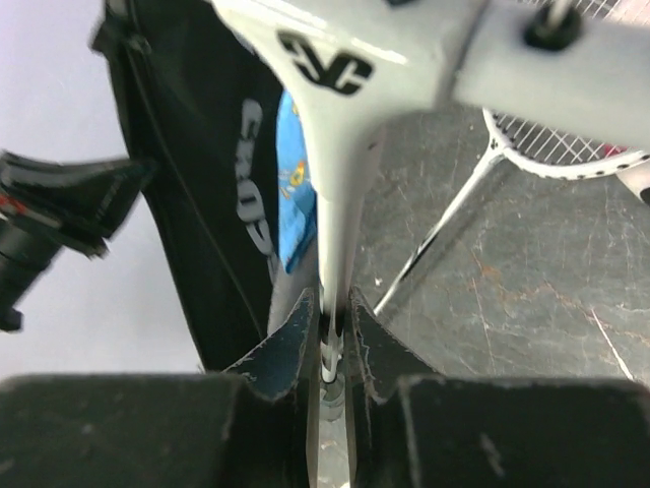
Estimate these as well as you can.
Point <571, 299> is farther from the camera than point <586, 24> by 20.3 cm.
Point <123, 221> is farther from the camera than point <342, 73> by 35.6 cm.
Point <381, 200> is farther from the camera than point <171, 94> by 7.6 cm.
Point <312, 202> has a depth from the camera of 56.2 cm.
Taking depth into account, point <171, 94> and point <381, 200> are 21.3 cm apart.
